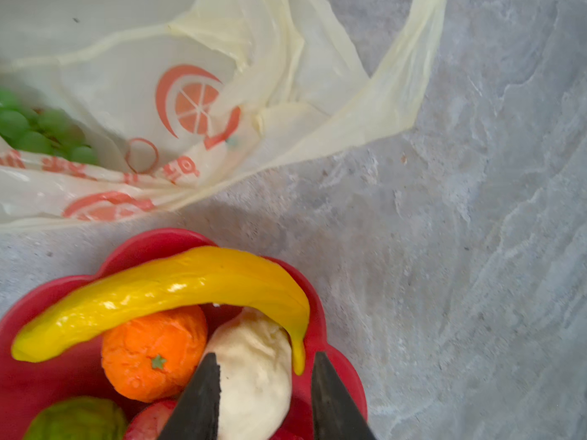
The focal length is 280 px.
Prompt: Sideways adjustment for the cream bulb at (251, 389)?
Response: 1.1 centimetres left.

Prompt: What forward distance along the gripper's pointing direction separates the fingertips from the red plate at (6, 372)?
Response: Approx. 4.5 centimetres.

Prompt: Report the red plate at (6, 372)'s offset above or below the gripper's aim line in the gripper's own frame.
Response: 7.4 centimetres down.

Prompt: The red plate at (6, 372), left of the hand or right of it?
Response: Left.

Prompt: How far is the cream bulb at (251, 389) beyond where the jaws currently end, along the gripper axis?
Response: Approx. 4.2 centimetres.

